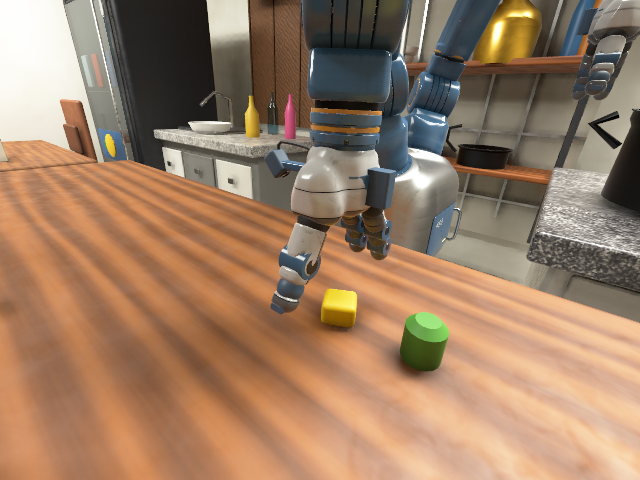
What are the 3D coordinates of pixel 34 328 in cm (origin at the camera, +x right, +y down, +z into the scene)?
(-29.7, 9.2, 30.4)

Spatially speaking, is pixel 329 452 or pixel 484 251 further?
pixel 484 251

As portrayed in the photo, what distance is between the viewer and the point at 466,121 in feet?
6.537

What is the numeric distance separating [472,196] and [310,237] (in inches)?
86.56

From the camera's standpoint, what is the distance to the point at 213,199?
2.393 feet

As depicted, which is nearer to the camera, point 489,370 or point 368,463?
point 368,463

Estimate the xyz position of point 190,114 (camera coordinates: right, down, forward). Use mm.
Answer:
(-1154, -1118, 2605)

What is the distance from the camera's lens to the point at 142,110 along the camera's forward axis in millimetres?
2304

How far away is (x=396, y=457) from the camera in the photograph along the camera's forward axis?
20.6cm

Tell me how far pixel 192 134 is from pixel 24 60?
6.041ft

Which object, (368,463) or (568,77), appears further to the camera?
(568,77)

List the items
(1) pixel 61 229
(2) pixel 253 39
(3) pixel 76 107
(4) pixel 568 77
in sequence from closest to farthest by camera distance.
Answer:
1. (1) pixel 61 229
2. (4) pixel 568 77
3. (3) pixel 76 107
4. (2) pixel 253 39

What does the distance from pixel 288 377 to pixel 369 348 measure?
8.7 centimetres

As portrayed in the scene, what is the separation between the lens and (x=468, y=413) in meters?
0.238

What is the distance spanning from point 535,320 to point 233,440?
35.3 centimetres

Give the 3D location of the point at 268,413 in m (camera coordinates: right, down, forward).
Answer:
(-0.041, 0.137, 0.231)

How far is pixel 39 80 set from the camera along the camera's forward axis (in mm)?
2664

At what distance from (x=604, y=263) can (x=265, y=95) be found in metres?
3.193

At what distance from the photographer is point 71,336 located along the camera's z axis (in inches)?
11.65

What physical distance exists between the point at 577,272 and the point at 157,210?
94.3 centimetres

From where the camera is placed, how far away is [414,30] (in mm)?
2019

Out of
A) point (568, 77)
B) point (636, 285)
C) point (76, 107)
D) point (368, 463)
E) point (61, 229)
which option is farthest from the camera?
point (76, 107)

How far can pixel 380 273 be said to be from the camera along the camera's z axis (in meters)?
0.435
